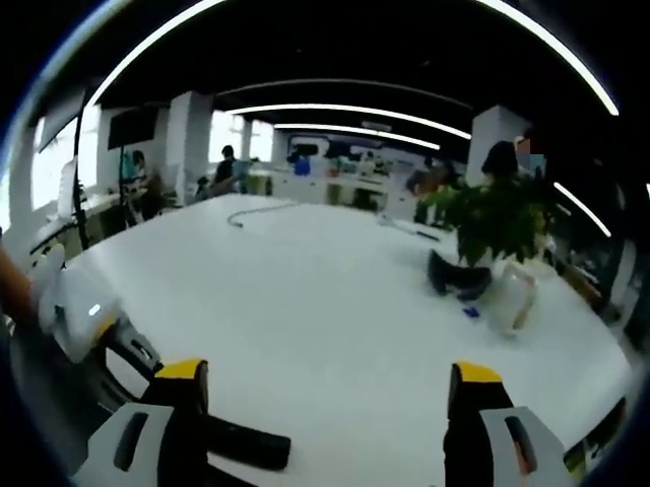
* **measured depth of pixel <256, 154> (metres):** 4.25
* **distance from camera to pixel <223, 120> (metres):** 3.28
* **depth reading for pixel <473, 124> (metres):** 2.28
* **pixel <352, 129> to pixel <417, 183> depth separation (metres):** 1.19
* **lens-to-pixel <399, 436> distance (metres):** 0.17
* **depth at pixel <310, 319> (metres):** 0.35
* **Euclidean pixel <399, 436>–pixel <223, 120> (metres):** 4.87
